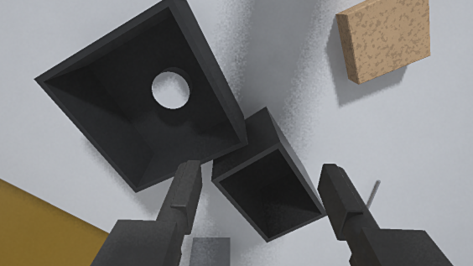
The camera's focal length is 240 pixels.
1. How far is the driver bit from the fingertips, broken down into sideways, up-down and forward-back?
Right: 15.9 centimeters, then down: 12.7 centimeters, then forward: 13.9 centimeters
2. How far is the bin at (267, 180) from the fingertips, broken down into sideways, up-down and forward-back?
Right: 2.2 centimeters, then down: 10.5 centimeters, then forward: 13.1 centimeters
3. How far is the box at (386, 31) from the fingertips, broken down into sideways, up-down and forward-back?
Right: 10.6 centimeters, then up: 6.1 centimeters, then forward: 11.9 centimeters
